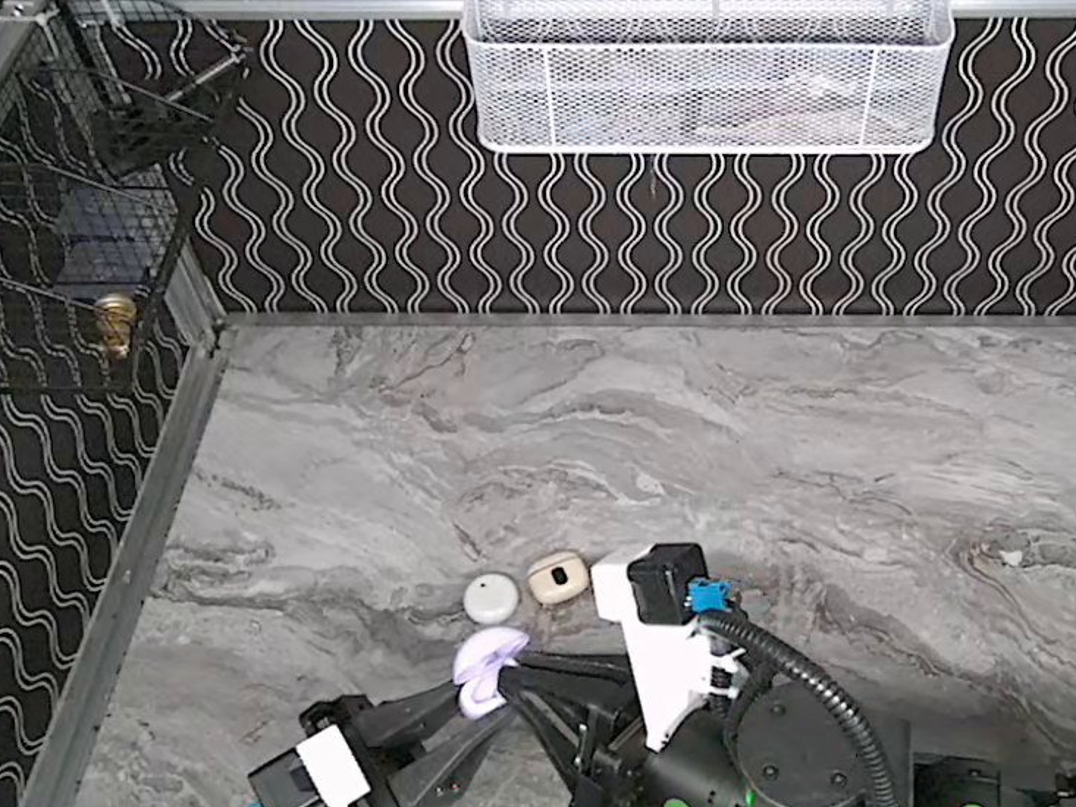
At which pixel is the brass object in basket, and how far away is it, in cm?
(115, 310), 83.1 cm
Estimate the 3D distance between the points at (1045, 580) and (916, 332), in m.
0.330
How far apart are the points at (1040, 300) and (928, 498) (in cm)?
32.2
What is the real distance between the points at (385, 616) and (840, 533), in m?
0.433
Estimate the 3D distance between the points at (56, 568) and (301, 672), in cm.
24.4
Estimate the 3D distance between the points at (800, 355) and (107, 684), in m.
0.751
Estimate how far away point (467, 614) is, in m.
0.989
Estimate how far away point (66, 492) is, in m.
1.009
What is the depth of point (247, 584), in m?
1.019
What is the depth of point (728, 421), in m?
1.146
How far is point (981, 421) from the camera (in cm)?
114.1
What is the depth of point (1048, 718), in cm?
93.8
